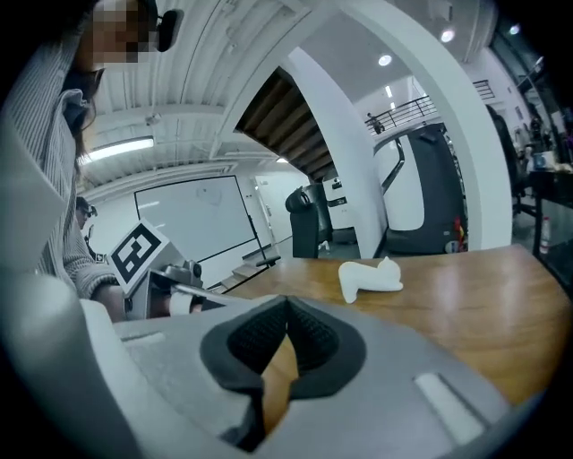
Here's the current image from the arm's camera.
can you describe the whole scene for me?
a gripper with black jaws is held over a wooden table with a small white object on it. a person in a striped top stands on the left, near a square black and white marker. behind them is a bright room with a whiteboard, a staircase, a dark chair and some large equipment.
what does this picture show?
a fisheye view from a gripper at a wooden table with a small white object on it, with a person to the left and a bright workspace behind.
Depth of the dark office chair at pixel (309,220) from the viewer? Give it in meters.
Approximately 0.91 m.
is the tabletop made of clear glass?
no, it looks like brown wood
